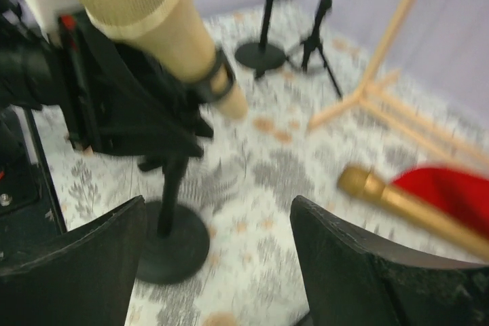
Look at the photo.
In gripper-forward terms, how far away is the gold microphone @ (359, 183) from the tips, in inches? The gold microphone @ (359, 183): 6.0 in.
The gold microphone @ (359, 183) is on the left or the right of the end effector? I'm going with right.
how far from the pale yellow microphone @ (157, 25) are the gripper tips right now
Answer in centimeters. The gap is 8.7 cm.
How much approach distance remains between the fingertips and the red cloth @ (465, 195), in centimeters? Approximately 13.1 cm.
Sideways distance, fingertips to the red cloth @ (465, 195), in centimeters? About 31.9 cm to the right.
